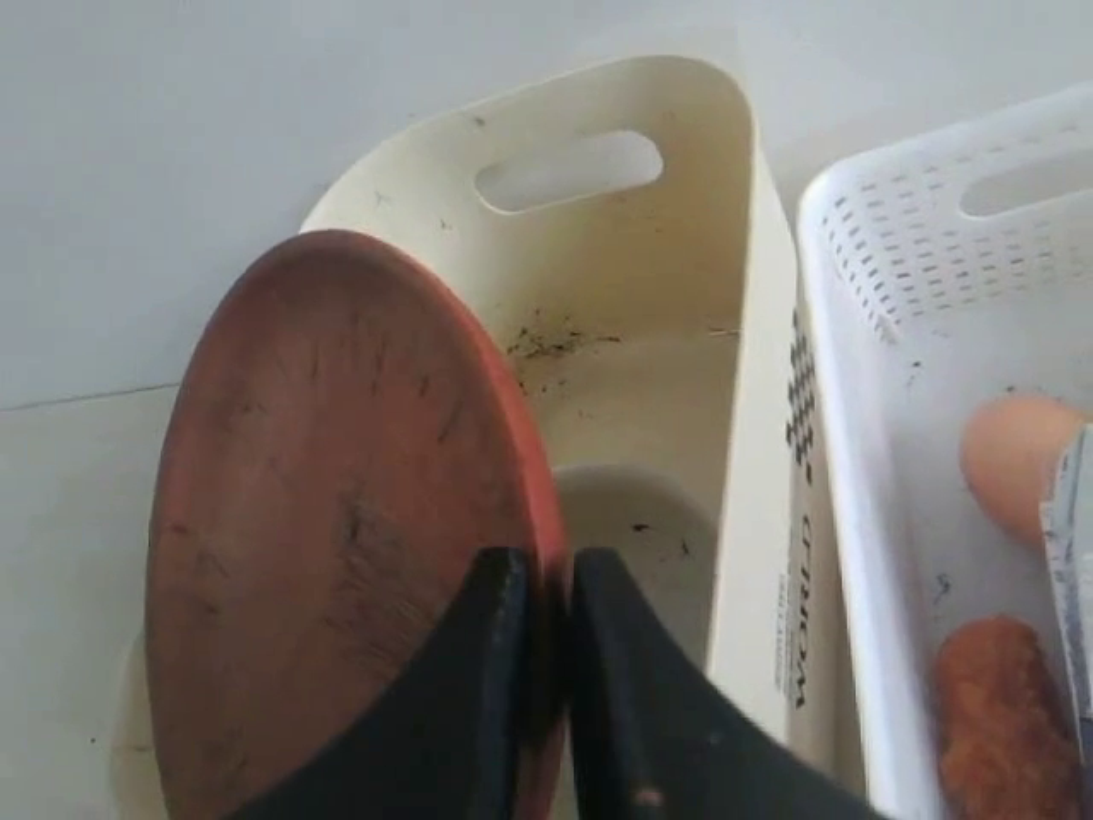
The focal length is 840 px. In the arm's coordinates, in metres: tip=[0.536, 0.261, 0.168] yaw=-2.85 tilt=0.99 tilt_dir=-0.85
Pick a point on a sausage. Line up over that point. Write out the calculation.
Sausage: pixel (1008, 708)
Going straight down, the gripper lands at: (554, 613)
Gap right in the image ≈ 0.043 m
Gap up in the image ≈ 0.005 m (measured in the arm's xy plane; from this camera angle, the point appears below the landing spot)
Image right, in the arm's axes = (cos(yaw), sin(yaw)) = (cos(-2.85), sin(-2.85)) = (-0.958, -0.287)
Image up, in the arm's axes = (-sin(yaw), cos(yaw)) = (0.287, -0.958)
Move = gap right × image right + gap up × image up = 0.043 × (-0.958, -0.287) + 0.005 × (0.287, -0.958) = (-0.040, -0.017) m
New position = tip + move = (0.536, 0.261) + (-0.040, -0.017) = (0.496, 0.244) m
Length of the move = √((-0.040)² + (-0.017)²) = 0.043 m
Lined up before moving (within 0.02 m)? 0.043 ≥ 0.02, so no
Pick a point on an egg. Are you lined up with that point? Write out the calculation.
Egg: pixel (1023, 458)
Going straight down, the gripper lands at: (554, 613)
Gap right in the image ≈ 0.064 m
Gap up in the image ≈ 0.073 m
Image right, in the arm's axes = (cos(yaw), sin(yaw)) = (cos(-2.85), sin(-2.85)) = (-0.958, -0.287)
Image up, in the arm's axes = (-sin(yaw), cos(yaw)) = (0.287, -0.958)
Move = gap right × image right + gap up × image up = 0.064 × (-0.958, -0.287) + 0.073 × (0.287, -0.958) = (-0.040, -0.088) m
New position = tip + move = (0.536, 0.261) + (-0.040, -0.088) = (0.496, 0.173) m
Length of the move = √((-0.040)² + (-0.088)²) = 0.097 m
Lined up (within 0.02 m)? 0.097 ≥ 0.02, so no
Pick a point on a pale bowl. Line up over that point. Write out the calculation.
Pale bowl: pixel (624, 515)
Going straight down, the gripper lands at: (554, 613)
Gap right in the image ≈ -0.082 m (measured in the arm's xy plane; from this camera angle, the point appears right of the landing spot)
Gap up in the image ≈ 0.091 m
Image right, in the arm's axes = (cos(yaw), sin(yaw)) = (cos(-2.85), sin(-2.85)) = (-0.958, -0.287)
Image up, in the arm's axes = (-sin(yaw), cos(yaw)) = (0.287, -0.958)
Move = gap right × image right + gap up × image up = -0.082 × (-0.958, -0.287) + 0.091 × (0.287, -0.958) = (0.105, -0.064) m
New position = tip + move = (0.536, 0.261) + (0.105, -0.064) = (0.641, 0.197) m
Length of the move = √(0.105² + (-0.064)²) = 0.123 m
Lined up before moving (within 0.02 m)? 0.123 ≥ 0.02, so no
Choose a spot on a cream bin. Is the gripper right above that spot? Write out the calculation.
Cream bin: pixel (752, 480)
Going straight down, the gripper lands at: (554, 613)
Gap right in the image ≈ 0.008 m
Gap up in the image ≈ 0.047 m
Image right, in the arm's axes = (cos(yaw), sin(yaw)) = (cos(-2.85), sin(-2.85)) = (-0.958, -0.287)
Image up, in the arm's axes = (-sin(yaw), cos(yaw)) = (0.287, -0.958)
Move = gap right × image right + gap up × image up = 0.008 × (-0.958, -0.287) + 0.047 × (0.287, -0.958) = (0.006, -0.047) m
New position = tip + move = (0.536, 0.261) + (0.006, -0.047) = (0.542, 0.214) m
Length of the move = √(0.006² + (-0.047)²) = 0.047 m
Lined up (within 0.02 m)? 0.047 ≥ 0.02, so no
